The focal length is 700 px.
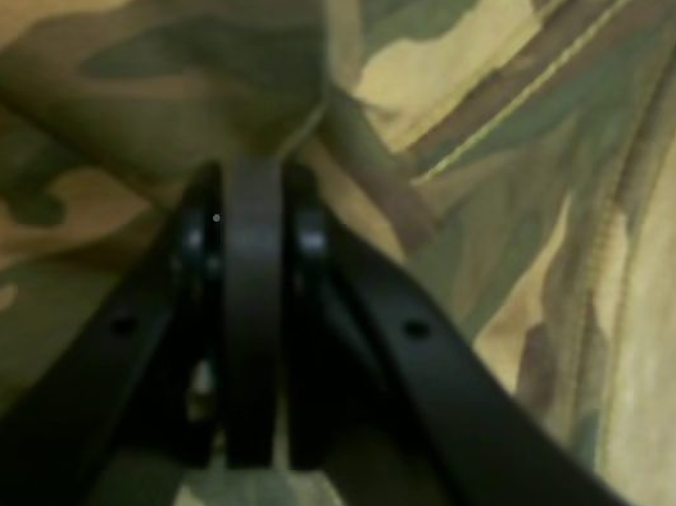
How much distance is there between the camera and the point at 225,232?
0.093 m

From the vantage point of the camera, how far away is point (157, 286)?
88 mm

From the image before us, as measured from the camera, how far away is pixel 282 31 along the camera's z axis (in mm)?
128

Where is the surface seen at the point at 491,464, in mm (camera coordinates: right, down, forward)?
(14, 19, 65)

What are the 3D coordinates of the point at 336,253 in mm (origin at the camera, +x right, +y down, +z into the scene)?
(0, 0, 96)

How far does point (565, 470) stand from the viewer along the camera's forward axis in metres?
0.065

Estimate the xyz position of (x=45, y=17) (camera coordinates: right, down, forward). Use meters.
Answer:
(-0.053, -0.042, 0.123)

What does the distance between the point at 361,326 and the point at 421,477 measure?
0.023 m

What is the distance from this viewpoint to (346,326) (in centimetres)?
8.7

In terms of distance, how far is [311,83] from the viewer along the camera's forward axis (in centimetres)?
13.2

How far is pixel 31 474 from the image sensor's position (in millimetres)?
58

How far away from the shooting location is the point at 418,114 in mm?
142

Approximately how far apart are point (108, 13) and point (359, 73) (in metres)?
0.048

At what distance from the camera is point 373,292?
8.9 cm
